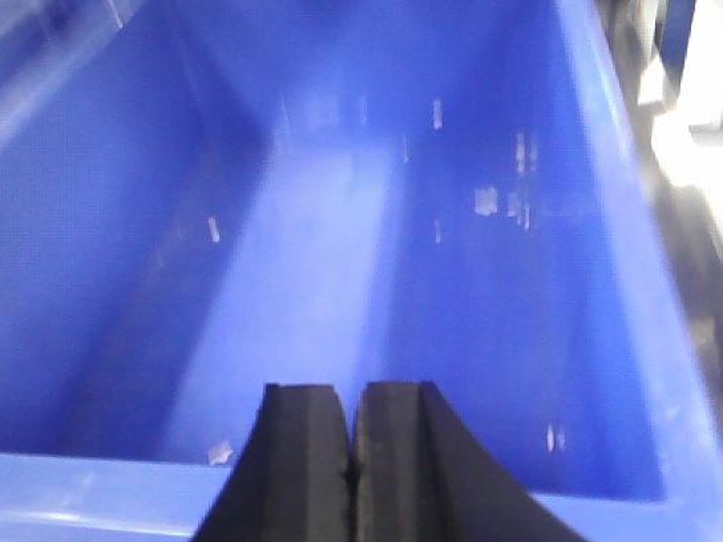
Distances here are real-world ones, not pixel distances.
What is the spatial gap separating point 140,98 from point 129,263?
0.459 ft

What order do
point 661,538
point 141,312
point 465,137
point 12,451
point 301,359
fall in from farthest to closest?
point 465,137 → point 141,312 → point 301,359 → point 12,451 → point 661,538

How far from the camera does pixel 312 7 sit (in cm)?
56.9

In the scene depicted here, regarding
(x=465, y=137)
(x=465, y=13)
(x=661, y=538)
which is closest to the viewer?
(x=661, y=538)

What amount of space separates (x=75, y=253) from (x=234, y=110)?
0.25 m

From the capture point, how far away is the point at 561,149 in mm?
416

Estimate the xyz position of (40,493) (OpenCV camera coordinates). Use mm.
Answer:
(-99, 69, 205)

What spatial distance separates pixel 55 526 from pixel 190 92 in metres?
0.49

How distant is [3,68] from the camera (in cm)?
53.9

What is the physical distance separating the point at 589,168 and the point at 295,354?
0.775 feet

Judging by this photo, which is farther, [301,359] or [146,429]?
[301,359]

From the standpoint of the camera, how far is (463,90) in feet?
1.96

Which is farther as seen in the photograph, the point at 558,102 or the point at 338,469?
the point at 558,102

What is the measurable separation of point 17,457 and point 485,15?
486 mm

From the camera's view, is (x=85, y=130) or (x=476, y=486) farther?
(x=85, y=130)

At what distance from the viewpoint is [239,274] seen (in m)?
0.52

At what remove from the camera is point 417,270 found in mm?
504

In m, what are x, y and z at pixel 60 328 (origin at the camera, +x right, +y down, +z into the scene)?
(-0.197, 0.038, 0.431)

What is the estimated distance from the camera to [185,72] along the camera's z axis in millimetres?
612

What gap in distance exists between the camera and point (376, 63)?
59.2 centimetres

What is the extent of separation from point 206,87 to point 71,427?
34.1 centimetres

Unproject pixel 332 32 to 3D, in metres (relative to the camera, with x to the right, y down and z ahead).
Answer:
(-0.025, -0.212, 0.580)

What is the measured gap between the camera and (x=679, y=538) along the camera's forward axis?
182 millimetres
